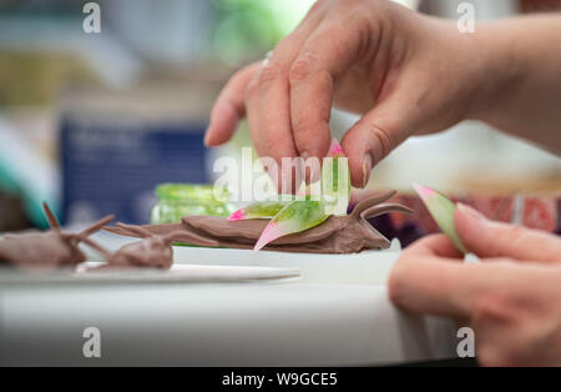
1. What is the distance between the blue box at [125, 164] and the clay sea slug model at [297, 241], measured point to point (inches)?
approximately 21.8 in
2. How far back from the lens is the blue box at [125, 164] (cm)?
approximately 88.8 cm
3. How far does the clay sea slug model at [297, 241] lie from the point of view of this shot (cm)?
approximately 35.6 cm
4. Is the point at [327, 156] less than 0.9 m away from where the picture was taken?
yes
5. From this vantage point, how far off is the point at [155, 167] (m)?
approximately 0.907 m
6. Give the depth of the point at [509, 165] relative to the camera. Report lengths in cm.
approximately 123.5 cm
